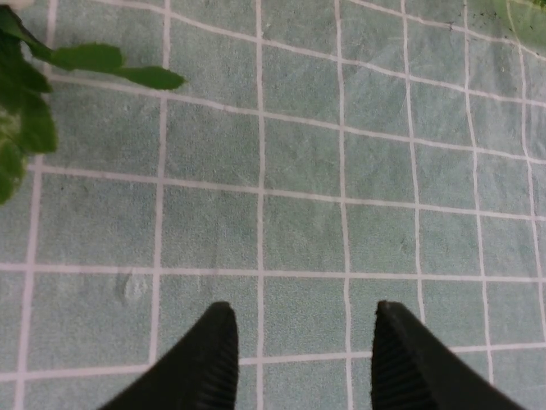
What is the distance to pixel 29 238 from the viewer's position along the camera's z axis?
20.0cm

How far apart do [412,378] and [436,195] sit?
0.22 metres

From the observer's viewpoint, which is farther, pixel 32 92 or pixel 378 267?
pixel 378 267

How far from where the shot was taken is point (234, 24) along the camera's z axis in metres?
0.26

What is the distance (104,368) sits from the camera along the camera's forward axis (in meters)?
0.20

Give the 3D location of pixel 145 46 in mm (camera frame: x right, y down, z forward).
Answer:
(-57, -71, 235)

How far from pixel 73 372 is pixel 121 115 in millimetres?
105

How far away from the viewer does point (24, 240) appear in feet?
0.65

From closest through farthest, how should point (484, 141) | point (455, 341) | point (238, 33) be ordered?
point (238, 33) < point (455, 341) < point (484, 141)

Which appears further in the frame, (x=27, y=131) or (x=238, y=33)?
(x=238, y=33)

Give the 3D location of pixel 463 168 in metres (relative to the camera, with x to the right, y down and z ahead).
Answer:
(0.116, -0.022, 0.307)

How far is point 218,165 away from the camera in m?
0.24

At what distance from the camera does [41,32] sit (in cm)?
21.7

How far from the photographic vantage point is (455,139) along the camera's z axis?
0.31 metres

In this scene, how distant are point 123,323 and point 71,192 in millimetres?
56

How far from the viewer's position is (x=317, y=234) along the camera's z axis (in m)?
0.25

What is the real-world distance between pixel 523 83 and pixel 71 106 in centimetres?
28.7

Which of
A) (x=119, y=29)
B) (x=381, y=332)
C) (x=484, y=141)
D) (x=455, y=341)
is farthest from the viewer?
(x=484, y=141)

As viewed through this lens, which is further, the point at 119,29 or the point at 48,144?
the point at 119,29

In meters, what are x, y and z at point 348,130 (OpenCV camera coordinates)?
(0.041, -0.040, 0.275)

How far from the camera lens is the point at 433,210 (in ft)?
0.95

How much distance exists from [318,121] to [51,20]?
0.13m

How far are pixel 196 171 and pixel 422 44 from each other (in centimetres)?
16.9
